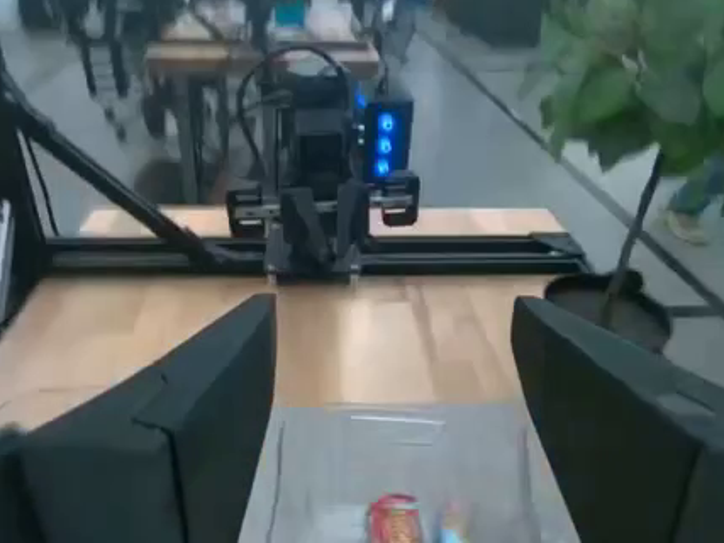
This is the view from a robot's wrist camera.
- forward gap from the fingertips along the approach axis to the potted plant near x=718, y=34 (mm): 241
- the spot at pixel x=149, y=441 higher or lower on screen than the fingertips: lower
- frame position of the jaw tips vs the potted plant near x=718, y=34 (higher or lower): lower
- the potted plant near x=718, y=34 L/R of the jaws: right
